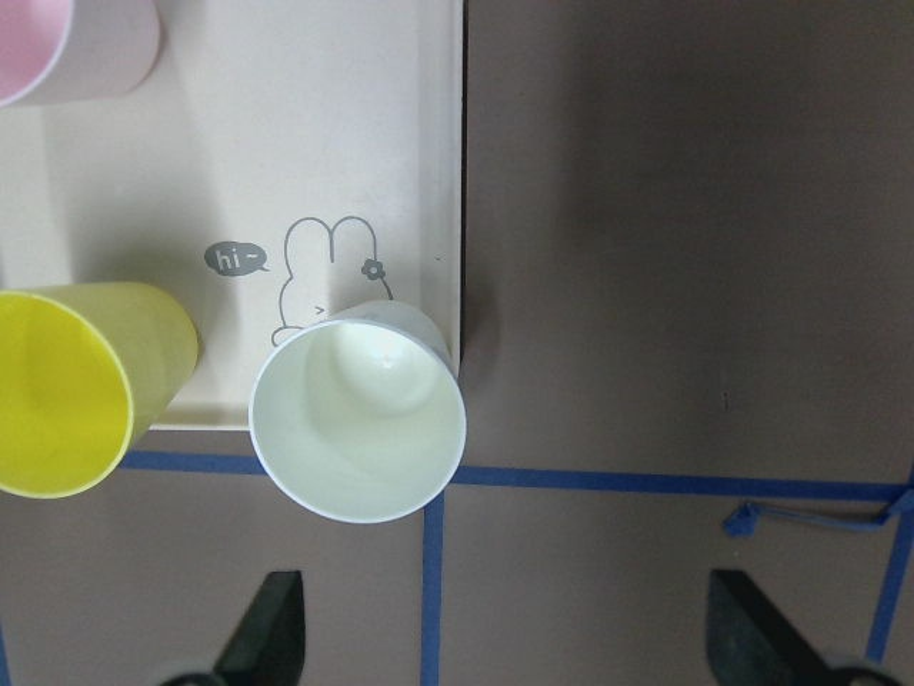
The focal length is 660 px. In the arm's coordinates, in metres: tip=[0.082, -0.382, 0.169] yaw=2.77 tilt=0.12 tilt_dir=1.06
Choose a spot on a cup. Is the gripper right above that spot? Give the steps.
Cup: at (62, 342)
Where the gripper would land: (494, 387)
Offset right in the picture ≈ -0.187 m
Offset up in the picture ≈ 0.032 m
Picture right, in the arm's axes = (cos(yaw), sin(yaw)) = (cos(2.77), sin(2.77)) = (-0.932, 0.363)
Picture up, in the arm's axes = (-sin(yaw), cos(yaw)) = (-0.363, -0.932)
Move = offset right × picture right + offset up × picture up = -0.187 × (-0.932, 0.363) + 0.032 × (-0.363, -0.932) = (0.163, -0.098) m
Target = tip + move = (0.082, -0.382) + (0.163, -0.098) = (0.245, -0.480) m
Length of the move = √(0.163² + (-0.098)²) = 0.190 m
Lined up (within 0.02 m)? 0.190 ≥ 0.02, so no
